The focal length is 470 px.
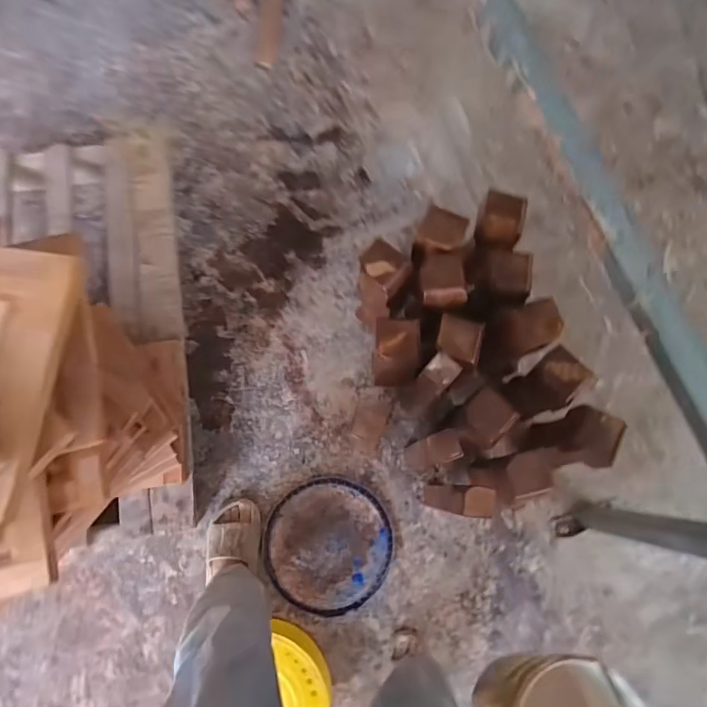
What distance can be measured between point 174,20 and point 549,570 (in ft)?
6.156

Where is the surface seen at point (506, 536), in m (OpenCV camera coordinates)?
(0.365, 0.436, 1.096)

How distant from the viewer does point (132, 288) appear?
1.136m

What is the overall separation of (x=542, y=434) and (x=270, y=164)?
1.013m

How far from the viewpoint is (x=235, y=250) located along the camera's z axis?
127.5cm

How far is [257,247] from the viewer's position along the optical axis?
1275mm

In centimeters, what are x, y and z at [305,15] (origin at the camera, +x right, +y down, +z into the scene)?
(-14.5, -102.3, 147.7)

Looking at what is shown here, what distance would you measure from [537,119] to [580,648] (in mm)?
1104

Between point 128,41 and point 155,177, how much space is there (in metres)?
0.632

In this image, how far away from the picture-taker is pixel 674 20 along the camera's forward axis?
1.491m

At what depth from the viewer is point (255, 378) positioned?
3.901 feet

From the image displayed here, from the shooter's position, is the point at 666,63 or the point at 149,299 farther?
the point at 666,63

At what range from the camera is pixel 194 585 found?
106.8 cm

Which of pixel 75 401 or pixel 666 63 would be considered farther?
pixel 666 63

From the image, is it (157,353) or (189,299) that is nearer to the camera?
(157,353)

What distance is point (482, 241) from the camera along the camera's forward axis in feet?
3.222

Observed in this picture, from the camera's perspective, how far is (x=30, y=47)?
4.653 feet

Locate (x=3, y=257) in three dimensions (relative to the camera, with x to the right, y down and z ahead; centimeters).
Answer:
(-42.2, -11.5, 58.9)

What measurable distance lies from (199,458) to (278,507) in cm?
22.4

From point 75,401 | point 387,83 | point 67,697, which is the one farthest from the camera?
point 387,83

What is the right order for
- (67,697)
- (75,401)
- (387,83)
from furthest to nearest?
(387,83) > (67,697) > (75,401)

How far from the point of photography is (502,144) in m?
1.308

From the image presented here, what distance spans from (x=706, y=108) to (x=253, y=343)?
1.524 metres
